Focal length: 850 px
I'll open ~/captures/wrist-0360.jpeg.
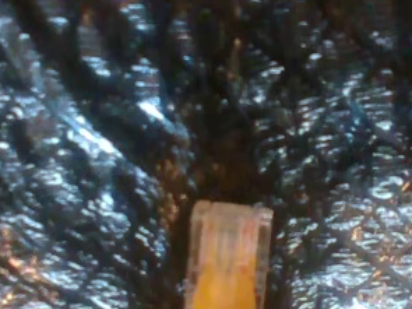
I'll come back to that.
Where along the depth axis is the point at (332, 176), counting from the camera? Around 12.7 cm.
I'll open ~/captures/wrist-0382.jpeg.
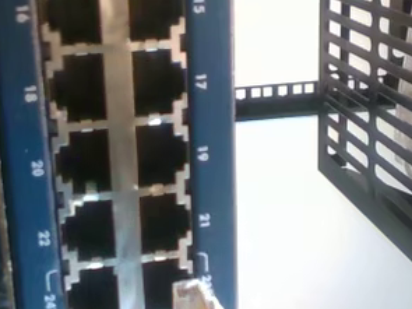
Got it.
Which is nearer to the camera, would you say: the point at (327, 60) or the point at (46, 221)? The point at (46, 221) is nearer the lens.
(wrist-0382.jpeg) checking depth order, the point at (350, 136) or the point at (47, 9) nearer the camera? The point at (47, 9), it seems.
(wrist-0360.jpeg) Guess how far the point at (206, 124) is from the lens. Its depth is about 12.2 cm.
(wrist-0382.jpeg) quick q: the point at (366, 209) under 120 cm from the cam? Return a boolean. true
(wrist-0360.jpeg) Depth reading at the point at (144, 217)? 12.8 cm.
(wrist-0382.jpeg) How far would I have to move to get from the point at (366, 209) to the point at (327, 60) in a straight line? About 12.3 cm, straight-line.
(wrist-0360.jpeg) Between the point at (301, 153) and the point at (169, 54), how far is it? I'd say 2.5 cm.
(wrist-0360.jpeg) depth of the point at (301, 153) Maybe 12.5 cm.
